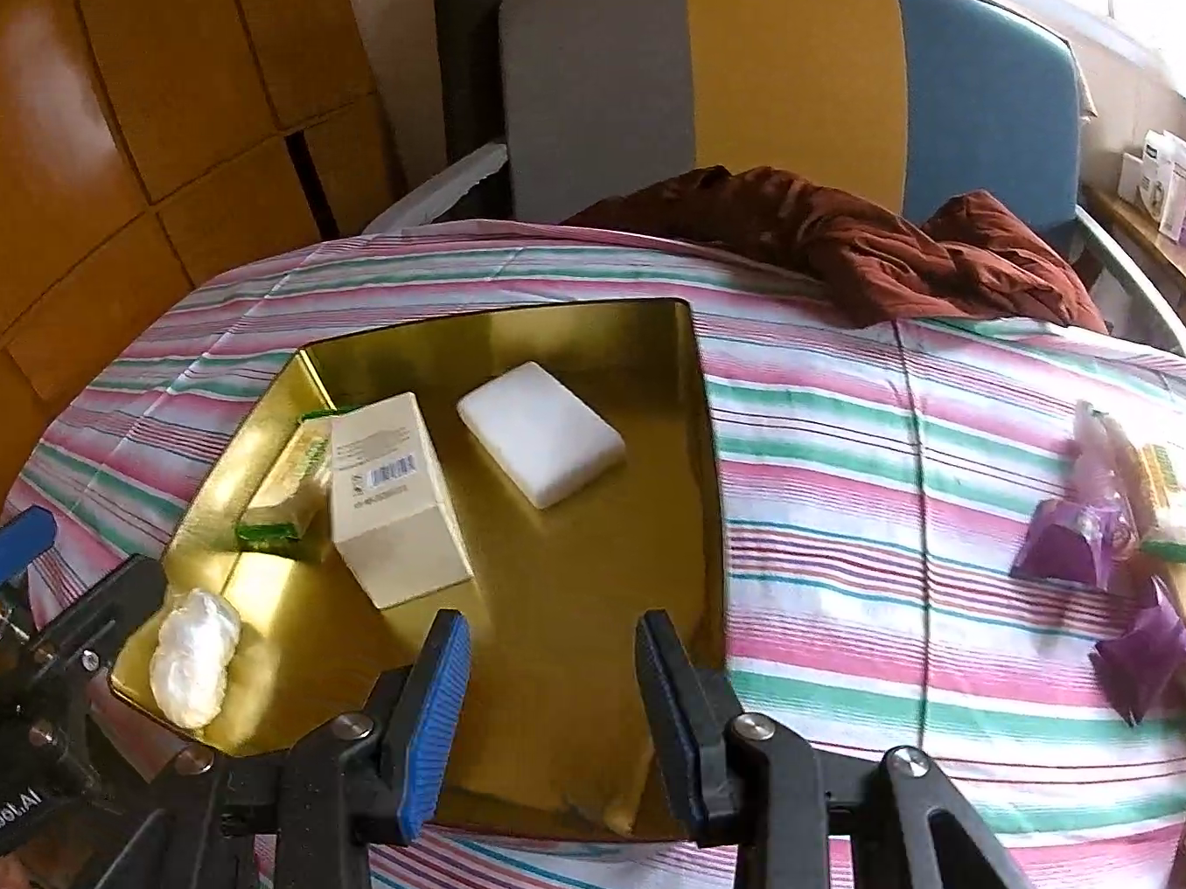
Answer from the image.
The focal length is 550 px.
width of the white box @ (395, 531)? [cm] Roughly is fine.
~5 cm
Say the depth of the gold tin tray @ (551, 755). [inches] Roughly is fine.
~7 in
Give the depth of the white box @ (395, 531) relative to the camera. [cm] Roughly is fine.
~22 cm
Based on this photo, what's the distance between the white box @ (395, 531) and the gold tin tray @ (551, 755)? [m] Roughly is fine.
~0.11 m
